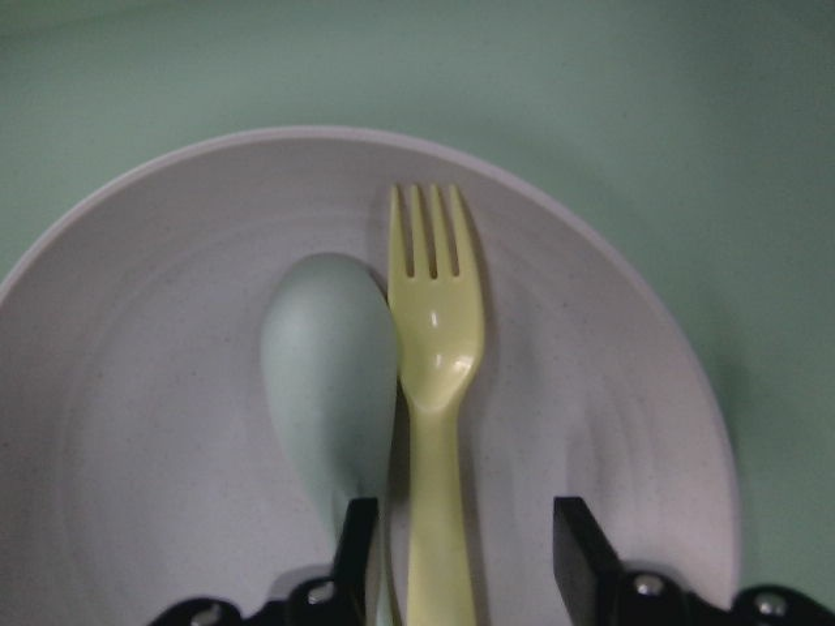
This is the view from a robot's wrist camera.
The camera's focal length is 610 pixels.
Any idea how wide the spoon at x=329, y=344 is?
Something like 1.3 inches.
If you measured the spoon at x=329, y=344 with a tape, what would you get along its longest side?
Somewhere around 2.9 inches.
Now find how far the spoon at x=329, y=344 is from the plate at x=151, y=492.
Around 2.9 inches.
